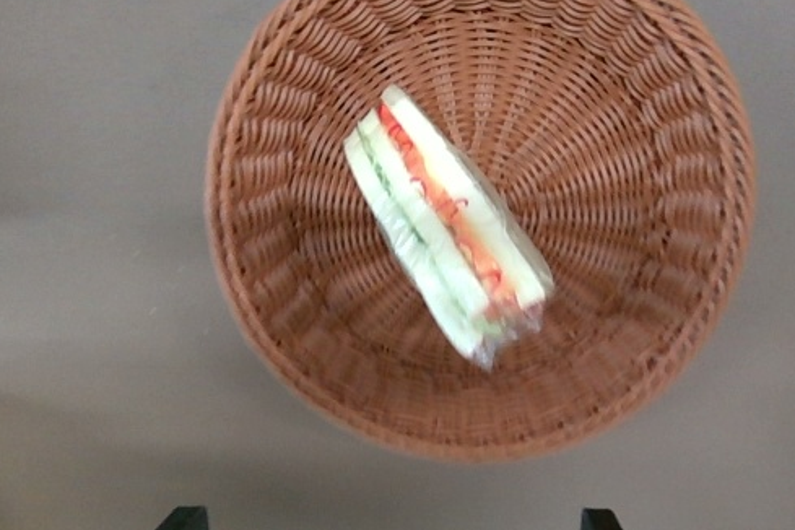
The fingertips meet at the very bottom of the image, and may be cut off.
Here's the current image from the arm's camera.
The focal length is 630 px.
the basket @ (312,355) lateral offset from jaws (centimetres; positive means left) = +6.8
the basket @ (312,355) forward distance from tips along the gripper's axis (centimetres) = 22.1
